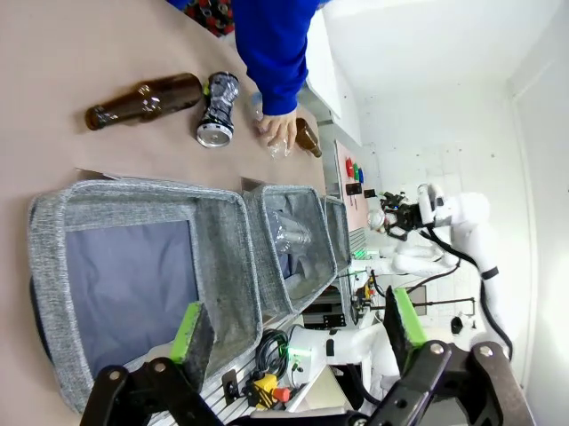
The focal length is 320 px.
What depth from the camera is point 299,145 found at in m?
0.970

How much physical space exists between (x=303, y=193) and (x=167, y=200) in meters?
0.410

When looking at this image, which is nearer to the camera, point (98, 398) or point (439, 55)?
point (98, 398)

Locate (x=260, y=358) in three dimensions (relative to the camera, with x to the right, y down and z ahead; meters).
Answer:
(-0.065, 0.387, 0.830)

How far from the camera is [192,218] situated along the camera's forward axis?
0.455m

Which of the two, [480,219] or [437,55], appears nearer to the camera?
[480,219]

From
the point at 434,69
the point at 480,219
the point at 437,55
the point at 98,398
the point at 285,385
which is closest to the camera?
the point at 98,398

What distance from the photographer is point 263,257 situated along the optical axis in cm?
50.6

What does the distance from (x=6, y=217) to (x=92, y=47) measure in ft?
0.737

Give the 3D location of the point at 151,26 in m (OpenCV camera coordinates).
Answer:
(-0.201, -0.290, 0.398)

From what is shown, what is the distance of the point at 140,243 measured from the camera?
0.360m

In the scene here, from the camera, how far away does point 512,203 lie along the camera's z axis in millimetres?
2967

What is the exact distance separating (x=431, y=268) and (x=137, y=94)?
2.023m

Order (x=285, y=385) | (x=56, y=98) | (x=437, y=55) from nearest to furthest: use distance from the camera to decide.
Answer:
(x=56, y=98)
(x=285, y=385)
(x=437, y=55)

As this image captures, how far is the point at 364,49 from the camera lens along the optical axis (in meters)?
2.559

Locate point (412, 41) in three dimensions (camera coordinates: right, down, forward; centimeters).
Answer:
(112.5, -154.9, 237.7)

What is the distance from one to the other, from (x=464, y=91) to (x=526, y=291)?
7.943ft

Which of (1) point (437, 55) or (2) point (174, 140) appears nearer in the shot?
(2) point (174, 140)

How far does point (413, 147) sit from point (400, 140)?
173 mm

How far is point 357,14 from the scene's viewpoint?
6.860ft

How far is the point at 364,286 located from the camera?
7.082ft

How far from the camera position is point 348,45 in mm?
2504

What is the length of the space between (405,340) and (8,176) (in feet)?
1.054
